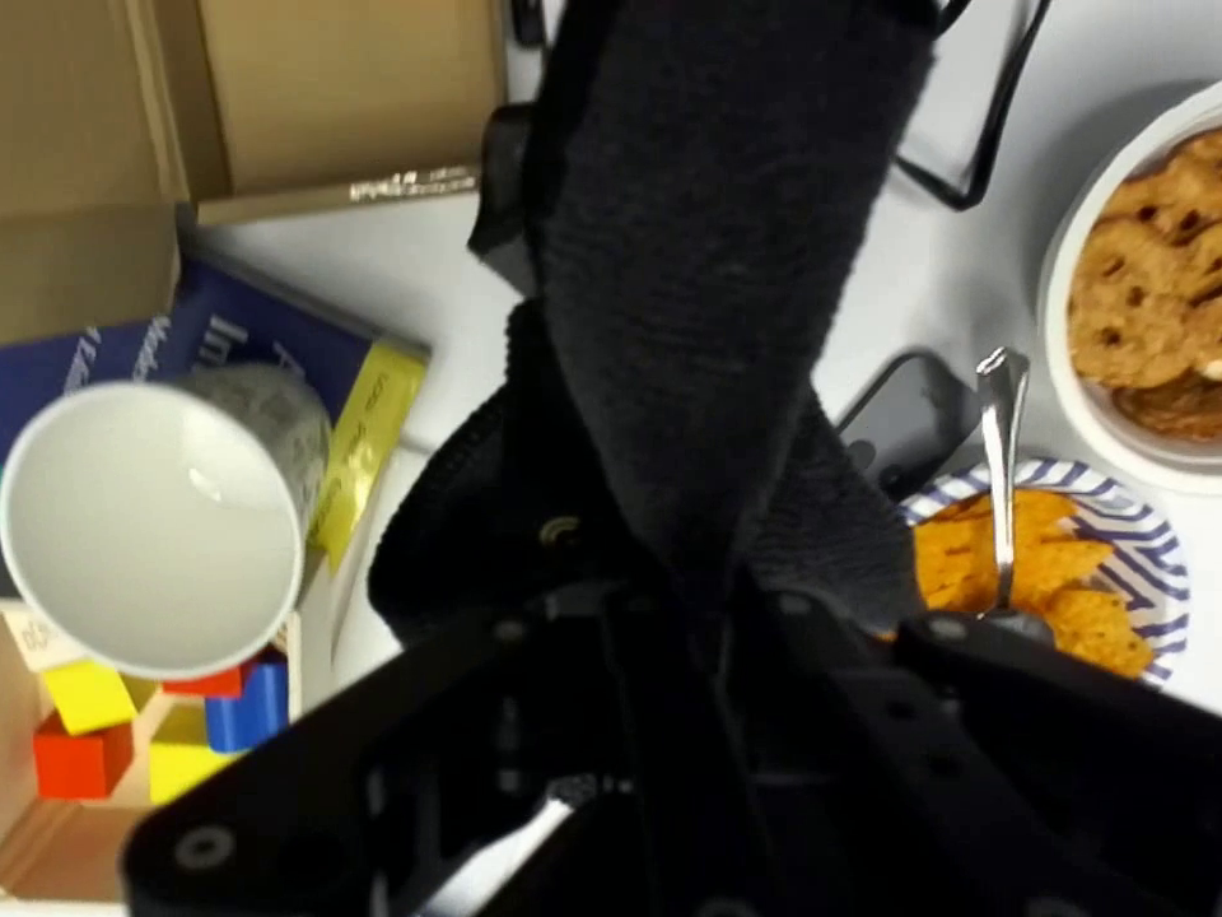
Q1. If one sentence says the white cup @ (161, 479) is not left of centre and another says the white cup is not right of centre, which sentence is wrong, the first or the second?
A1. the first

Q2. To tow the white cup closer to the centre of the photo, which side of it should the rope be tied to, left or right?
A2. right

